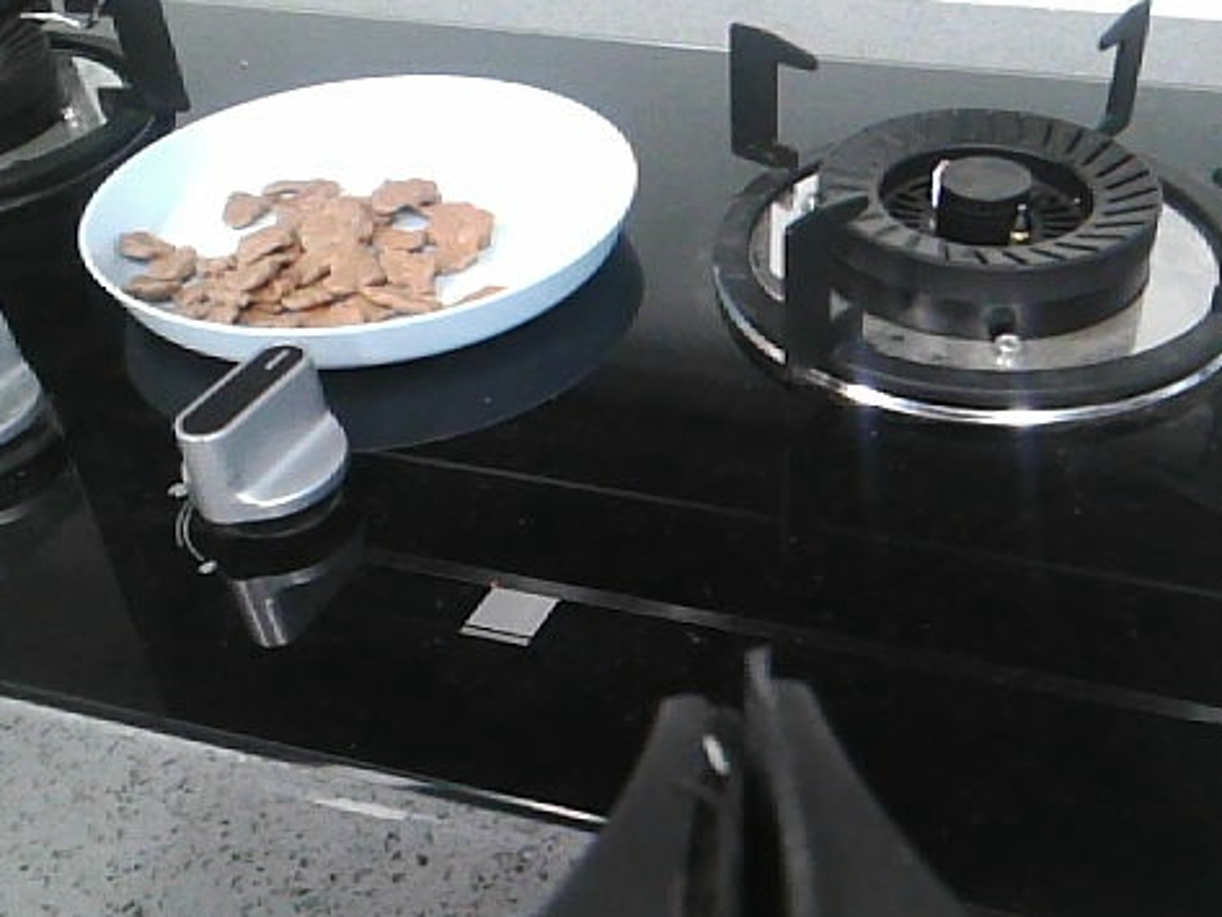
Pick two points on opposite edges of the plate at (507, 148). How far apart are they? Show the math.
Physical span ~ 17.9 cm
Edge pixels: (87, 265), (634, 181)
Span in pixels = sqrt((634 - 87)**2 + (265 - 181)**2) = 553 px
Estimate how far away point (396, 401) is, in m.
0.379
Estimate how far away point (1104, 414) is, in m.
0.364
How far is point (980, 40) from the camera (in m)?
0.618
